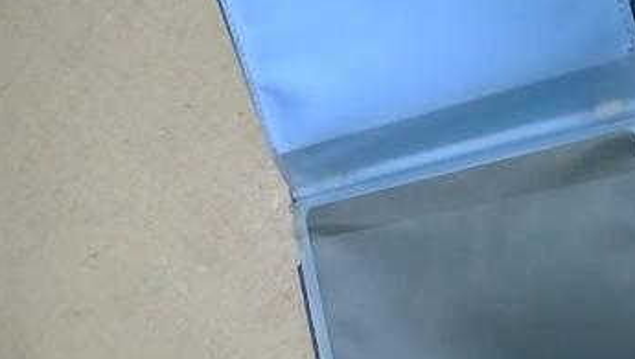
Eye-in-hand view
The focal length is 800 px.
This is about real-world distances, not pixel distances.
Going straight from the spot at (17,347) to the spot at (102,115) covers four inches.
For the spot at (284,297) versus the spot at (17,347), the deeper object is the spot at (17,347).
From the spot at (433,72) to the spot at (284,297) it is three inches.
